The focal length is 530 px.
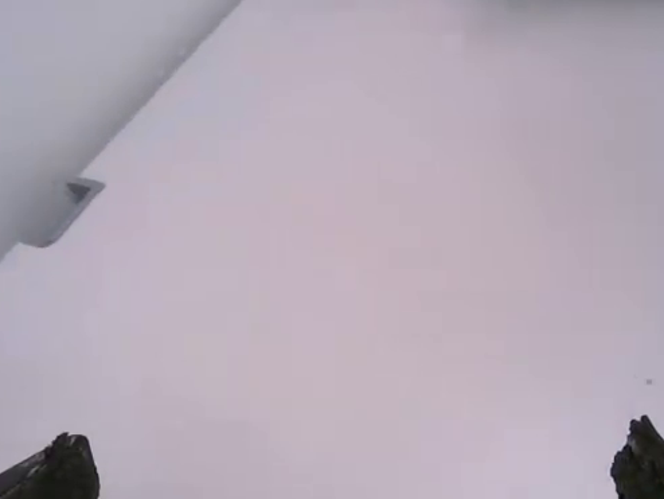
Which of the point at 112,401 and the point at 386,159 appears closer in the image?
the point at 112,401

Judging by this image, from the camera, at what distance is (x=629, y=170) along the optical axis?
12.21 inches

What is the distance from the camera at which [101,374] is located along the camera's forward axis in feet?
0.95

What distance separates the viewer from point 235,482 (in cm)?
23.7

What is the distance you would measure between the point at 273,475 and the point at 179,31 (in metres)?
0.43

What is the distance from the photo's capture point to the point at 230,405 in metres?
0.26

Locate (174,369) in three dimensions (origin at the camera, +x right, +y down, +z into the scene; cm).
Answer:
(-8.5, 6.5, 28.3)

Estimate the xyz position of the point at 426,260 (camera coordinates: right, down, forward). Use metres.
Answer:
(0.054, 0.006, 0.297)

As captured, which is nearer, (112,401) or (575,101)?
(112,401)

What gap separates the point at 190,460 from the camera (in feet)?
0.81

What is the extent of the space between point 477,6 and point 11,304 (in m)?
0.43

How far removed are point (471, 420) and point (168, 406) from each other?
15.2 centimetres

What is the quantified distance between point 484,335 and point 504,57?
9.67 inches

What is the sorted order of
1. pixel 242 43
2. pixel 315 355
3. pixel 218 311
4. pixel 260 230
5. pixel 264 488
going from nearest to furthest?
pixel 264 488
pixel 315 355
pixel 218 311
pixel 260 230
pixel 242 43

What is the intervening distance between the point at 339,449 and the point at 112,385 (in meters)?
0.13

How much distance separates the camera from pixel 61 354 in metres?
0.30

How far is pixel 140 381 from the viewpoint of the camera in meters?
0.28

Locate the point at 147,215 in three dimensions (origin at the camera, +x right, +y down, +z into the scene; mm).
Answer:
(-127, -23, 365)

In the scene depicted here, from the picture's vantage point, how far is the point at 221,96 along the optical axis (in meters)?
0.44

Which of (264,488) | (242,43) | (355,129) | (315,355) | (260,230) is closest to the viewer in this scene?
(264,488)

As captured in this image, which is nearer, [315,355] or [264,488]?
[264,488]

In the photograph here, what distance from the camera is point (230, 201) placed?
358 millimetres

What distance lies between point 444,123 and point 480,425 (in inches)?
8.52
